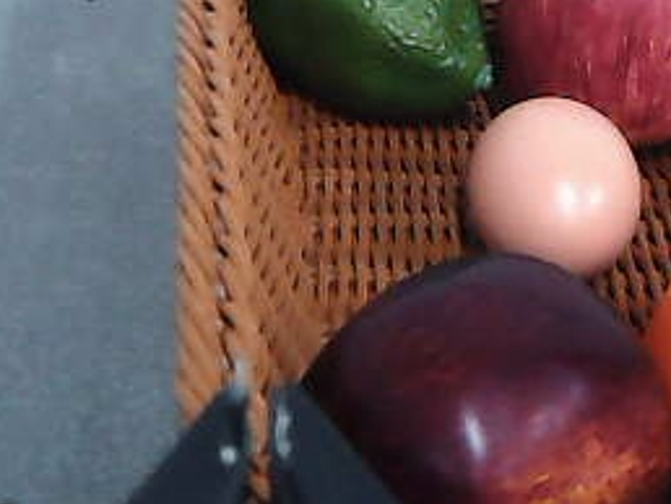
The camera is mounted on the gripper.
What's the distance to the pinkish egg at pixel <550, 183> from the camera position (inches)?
It's roughly 11.5 in from the lens.
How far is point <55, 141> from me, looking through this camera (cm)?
Point <55, 141> sits about 36.7 cm away.
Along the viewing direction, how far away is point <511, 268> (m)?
I'd estimate 0.226 m.
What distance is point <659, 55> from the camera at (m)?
About 0.335 m.
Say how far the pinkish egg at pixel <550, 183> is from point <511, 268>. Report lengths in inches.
That's roughly 2.8 in.
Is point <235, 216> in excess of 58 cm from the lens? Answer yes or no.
No.
